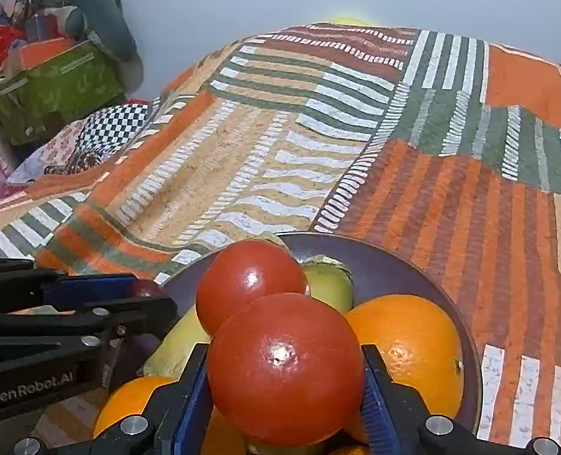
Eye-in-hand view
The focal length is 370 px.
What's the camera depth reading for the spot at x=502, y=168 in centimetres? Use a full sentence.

The range from the camera to the spot at x=502, y=168 is 29.7 cm.

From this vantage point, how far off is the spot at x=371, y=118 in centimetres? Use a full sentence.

From the lens, the spot at x=371, y=118 is about 36.7 cm away.

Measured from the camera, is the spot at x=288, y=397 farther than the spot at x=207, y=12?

Nope

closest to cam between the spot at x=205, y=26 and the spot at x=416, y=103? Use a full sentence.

From the camera's viewpoint, the closer of the spot at x=205, y=26 and the spot at x=416, y=103 is the spot at x=416, y=103.

